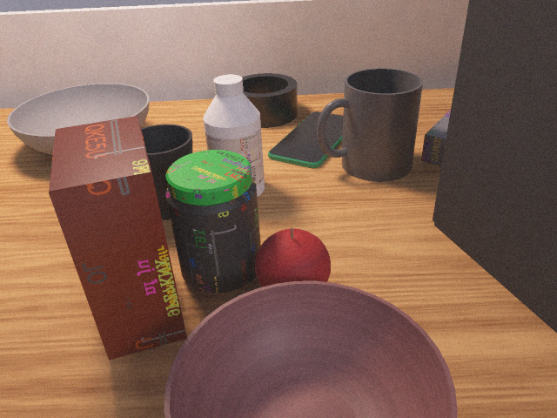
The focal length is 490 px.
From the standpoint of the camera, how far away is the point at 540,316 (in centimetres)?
39.4

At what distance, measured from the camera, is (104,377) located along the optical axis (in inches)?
14.36

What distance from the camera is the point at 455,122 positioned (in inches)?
17.15

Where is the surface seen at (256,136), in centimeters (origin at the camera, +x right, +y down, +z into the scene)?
(-2.4, -7.9, 52.6)

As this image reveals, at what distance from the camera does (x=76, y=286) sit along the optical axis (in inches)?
17.68

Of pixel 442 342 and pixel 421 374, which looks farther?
pixel 442 342

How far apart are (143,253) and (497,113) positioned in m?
0.292

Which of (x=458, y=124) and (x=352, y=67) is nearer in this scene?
(x=458, y=124)

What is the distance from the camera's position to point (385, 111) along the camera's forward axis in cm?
53.1

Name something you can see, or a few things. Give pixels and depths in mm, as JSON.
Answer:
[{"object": "jar", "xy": [214, 219], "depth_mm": 383}, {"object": "mug", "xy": [376, 124], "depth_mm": 541}, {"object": "phone", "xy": [306, 144], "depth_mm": 652}, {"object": "bottle", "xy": [235, 125], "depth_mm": 505}]

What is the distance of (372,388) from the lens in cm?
33.5

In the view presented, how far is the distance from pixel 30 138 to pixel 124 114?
6.46 inches

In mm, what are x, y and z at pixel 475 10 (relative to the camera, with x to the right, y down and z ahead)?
(155, -156, 382)

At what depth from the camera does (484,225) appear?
17.01 inches

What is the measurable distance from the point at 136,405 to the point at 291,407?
110mm

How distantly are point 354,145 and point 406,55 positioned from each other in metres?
0.365

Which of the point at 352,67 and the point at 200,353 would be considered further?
the point at 352,67

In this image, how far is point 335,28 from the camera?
82.2 centimetres
